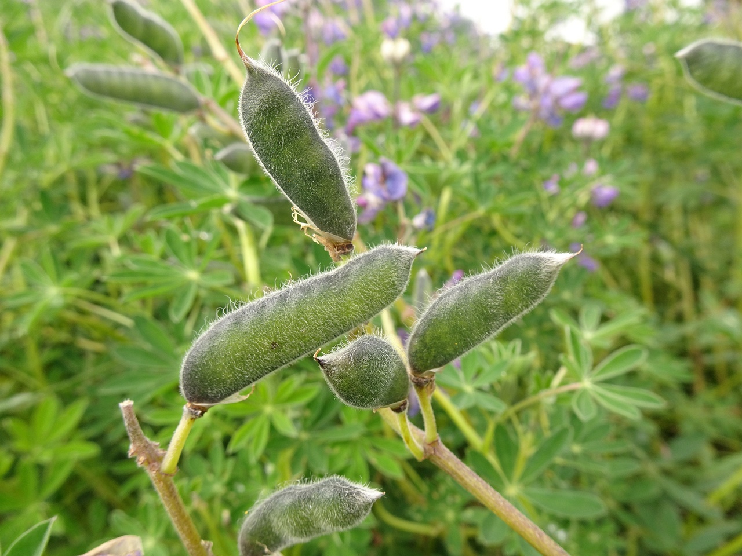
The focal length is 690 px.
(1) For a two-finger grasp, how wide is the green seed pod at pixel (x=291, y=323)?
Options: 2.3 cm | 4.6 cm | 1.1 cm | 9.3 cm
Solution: 1.1 cm
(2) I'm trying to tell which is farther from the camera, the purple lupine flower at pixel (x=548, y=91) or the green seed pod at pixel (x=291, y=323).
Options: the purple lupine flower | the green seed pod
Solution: the purple lupine flower
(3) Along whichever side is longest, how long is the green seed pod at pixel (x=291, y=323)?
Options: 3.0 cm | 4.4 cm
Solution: 4.4 cm
